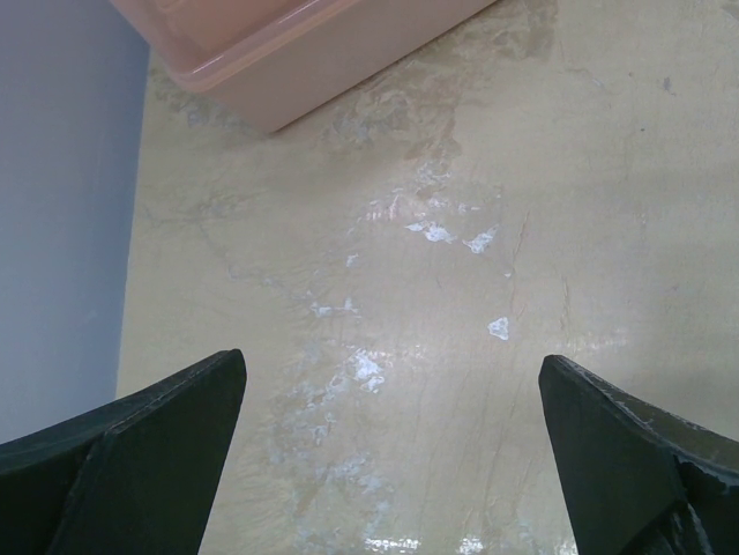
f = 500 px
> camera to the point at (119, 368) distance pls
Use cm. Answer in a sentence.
The point at (119, 368) appears at a camera distance of 46.8 cm.
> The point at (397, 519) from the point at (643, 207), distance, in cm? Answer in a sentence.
A string stretched from the point at (397, 519) to the point at (643, 207) would measure 30.2 cm.
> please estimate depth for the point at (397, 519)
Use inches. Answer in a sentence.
The distance from the camera to the point at (397, 519) is 14.8 in.
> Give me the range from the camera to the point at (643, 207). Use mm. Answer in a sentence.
Measured from the camera, the point at (643, 207) is 362 mm away.
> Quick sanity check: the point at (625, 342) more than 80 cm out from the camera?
no
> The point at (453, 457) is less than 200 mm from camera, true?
no
